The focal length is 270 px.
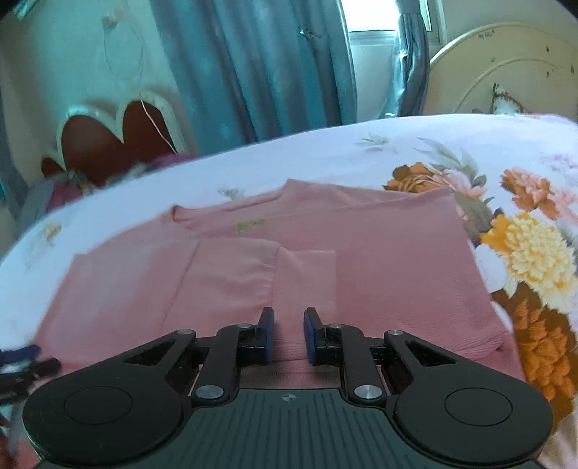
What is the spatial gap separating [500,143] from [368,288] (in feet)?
1.255

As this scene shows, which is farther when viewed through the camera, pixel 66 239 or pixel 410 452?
pixel 66 239

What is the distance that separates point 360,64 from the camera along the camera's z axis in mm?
979

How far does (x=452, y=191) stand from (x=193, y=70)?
1.217 metres

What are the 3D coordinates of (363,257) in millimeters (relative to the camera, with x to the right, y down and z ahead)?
(62, 7, 222)

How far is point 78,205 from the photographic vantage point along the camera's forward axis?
544 millimetres

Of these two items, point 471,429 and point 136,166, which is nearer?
point 471,429

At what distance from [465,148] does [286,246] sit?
320 millimetres

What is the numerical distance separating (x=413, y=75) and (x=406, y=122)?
79.7cm

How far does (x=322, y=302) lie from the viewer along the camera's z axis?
0.651ft

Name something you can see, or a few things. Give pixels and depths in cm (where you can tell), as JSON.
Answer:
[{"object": "shirt", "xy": [379, 267], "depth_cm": 21.0}, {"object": "cream headboard", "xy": [506, 72]}]

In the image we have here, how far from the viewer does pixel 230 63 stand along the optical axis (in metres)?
0.970

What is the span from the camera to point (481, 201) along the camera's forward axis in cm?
24.5

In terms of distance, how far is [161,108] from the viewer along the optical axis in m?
1.131

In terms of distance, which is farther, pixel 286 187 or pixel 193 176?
pixel 193 176

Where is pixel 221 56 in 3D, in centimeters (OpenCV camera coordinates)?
(-31.3, -86.6, 93.1)

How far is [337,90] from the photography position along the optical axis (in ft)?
3.292

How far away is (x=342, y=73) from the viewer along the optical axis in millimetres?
939
